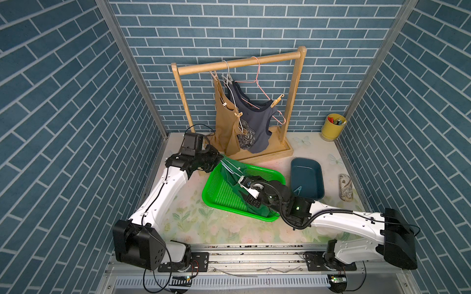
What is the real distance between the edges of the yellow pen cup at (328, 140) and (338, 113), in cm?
17.9
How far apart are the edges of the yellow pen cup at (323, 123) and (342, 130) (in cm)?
13.3
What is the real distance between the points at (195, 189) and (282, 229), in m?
0.484
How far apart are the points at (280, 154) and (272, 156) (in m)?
0.052
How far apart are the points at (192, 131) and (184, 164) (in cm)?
35.7
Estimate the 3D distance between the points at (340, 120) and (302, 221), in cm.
84.6
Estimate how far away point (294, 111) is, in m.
1.123
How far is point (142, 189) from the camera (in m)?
1.011
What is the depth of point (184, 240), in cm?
80.9
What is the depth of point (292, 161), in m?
1.012
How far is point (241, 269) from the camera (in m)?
0.744
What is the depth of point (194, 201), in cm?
92.6
